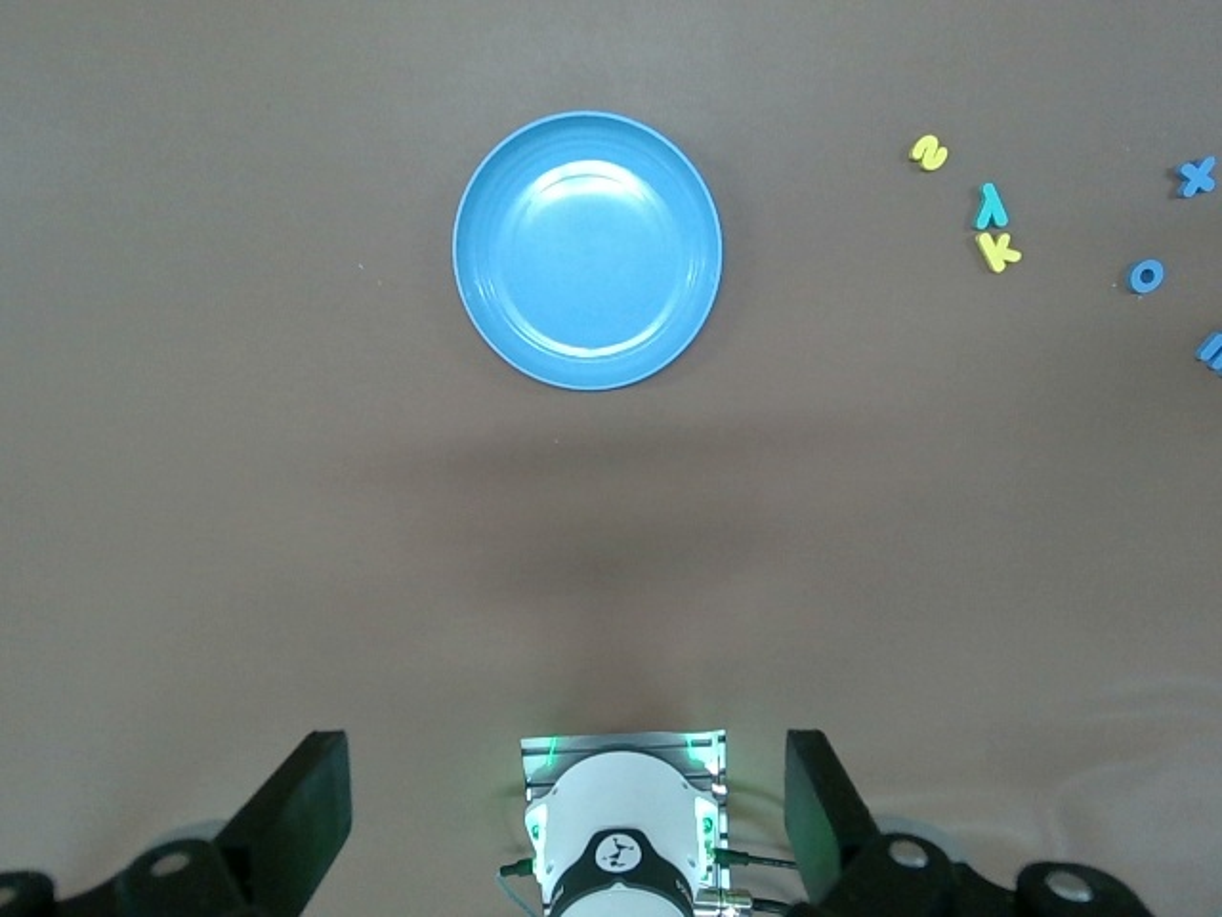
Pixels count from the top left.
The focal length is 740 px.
The blue plate seen at <589, 249> measures 19.7 cm across.
The estimated depth of the blue plate seen at <589, 249> from the camera is 55.4 cm.
